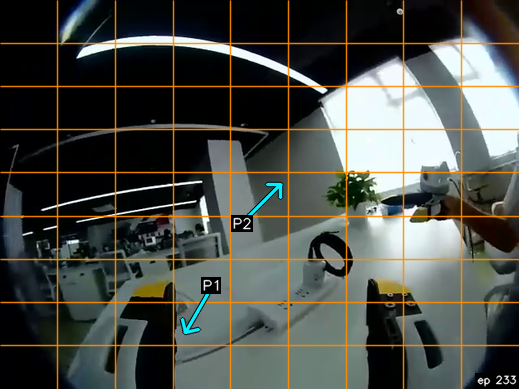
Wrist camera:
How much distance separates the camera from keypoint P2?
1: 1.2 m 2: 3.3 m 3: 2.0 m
2

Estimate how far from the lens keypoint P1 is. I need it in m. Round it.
0.2 m

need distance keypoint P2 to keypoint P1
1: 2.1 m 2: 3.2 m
2

